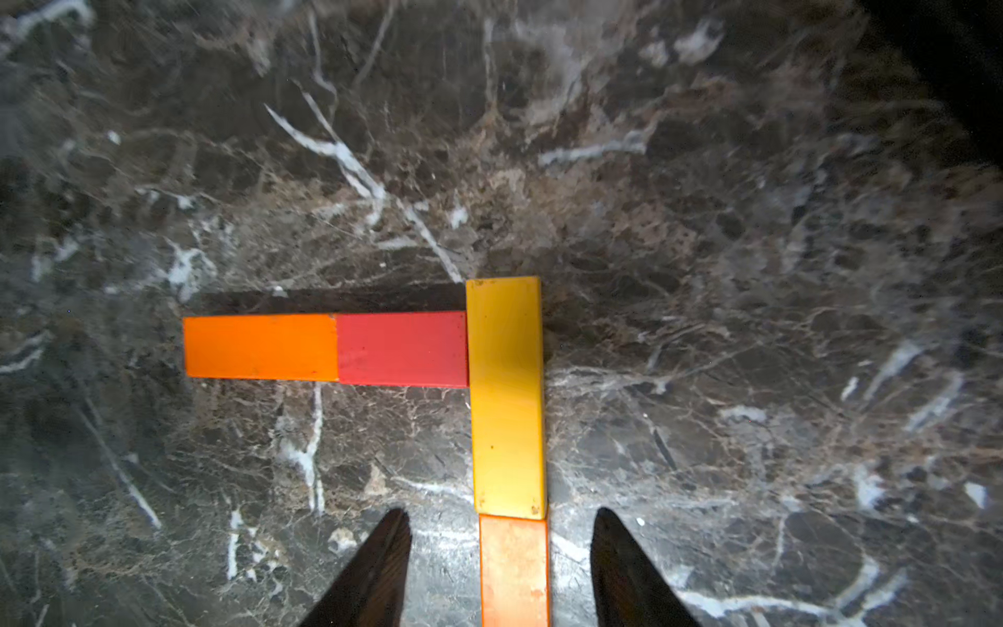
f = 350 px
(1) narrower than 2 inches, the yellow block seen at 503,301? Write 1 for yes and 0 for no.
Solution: 1
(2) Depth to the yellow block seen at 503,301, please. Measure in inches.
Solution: 5.5 inches
